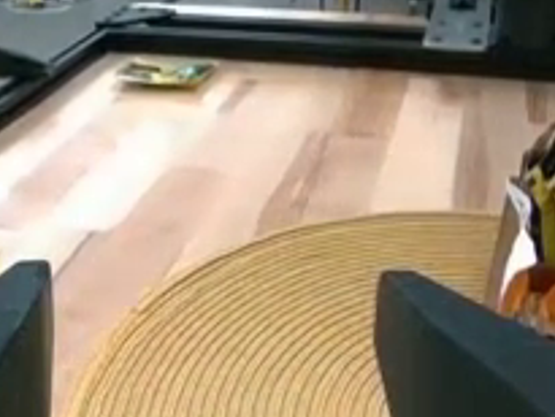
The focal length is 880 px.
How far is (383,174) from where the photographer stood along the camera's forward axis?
551mm

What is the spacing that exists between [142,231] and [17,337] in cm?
40.2

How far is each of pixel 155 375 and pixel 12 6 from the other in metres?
3.445

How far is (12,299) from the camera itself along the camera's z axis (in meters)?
0.091

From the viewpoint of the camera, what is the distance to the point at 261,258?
450mm

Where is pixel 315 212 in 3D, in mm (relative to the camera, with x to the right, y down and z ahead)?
(19, 2, 505)

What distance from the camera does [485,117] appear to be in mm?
628

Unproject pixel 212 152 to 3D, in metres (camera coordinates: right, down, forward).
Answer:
(-0.044, -0.037, 0.574)

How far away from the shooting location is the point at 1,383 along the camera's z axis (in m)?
0.077

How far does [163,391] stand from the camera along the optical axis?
35.8 cm

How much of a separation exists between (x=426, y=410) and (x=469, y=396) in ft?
0.034

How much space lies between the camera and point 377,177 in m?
0.547

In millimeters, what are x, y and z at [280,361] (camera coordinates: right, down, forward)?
(-1, 64, 380)

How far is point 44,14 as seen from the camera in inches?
135.22

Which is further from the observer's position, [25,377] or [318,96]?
[318,96]

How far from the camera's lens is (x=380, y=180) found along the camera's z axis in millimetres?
543

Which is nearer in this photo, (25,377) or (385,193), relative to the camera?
(25,377)

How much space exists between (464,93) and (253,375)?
366 mm

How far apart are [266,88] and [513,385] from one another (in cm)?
60.1

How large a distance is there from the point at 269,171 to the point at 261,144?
38mm
